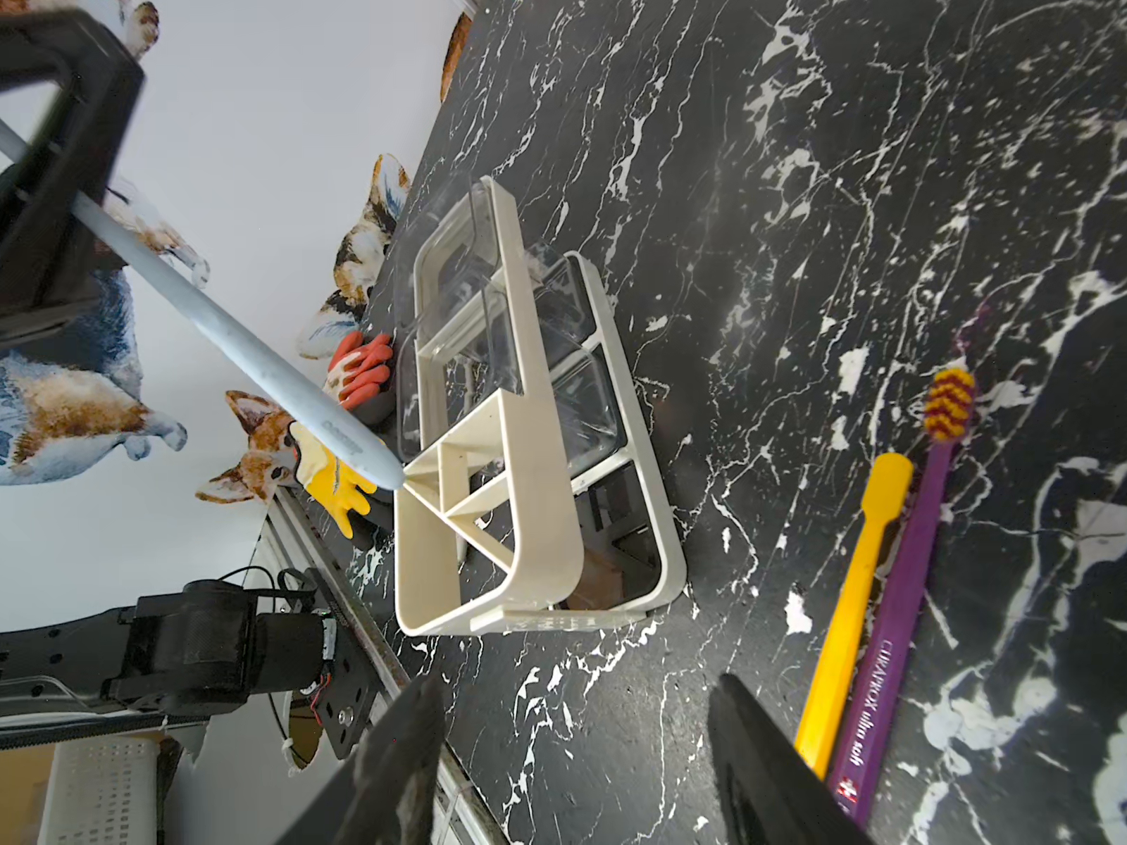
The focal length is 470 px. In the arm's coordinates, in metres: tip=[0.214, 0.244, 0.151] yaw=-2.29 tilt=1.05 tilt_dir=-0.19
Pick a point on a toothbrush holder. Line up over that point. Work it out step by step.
Toothbrush holder: at (544, 453)
Spot straight below the gripper: (809, 665)
Error right in the picture ~ -0.060 m
Error up in the picture ~ 0.074 m
Picture right, in the arm's axes = (cos(yaw), sin(yaw)) = (cos(-2.29), sin(-2.29)) = (-0.659, -0.752)
Picture up, in the arm's axes = (-sin(yaw), cos(yaw)) = (0.752, -0.659)
Move = error right * picture right + error up * picture up = -0.060 * (-0.659, -0.752) + 0.074 * (0.752, -0.659) = (0.095, -0.004) m
Target = tip + move = (0.214, 0.244) + (0.095, -0.004) = (0.309, 0.240) m
Length of the move = sqrt(0.095**2 + (-0.004)**2) = 0.095 m
Lined up before moving (within 0.02 m)? 0.095 >= 0.02, so no
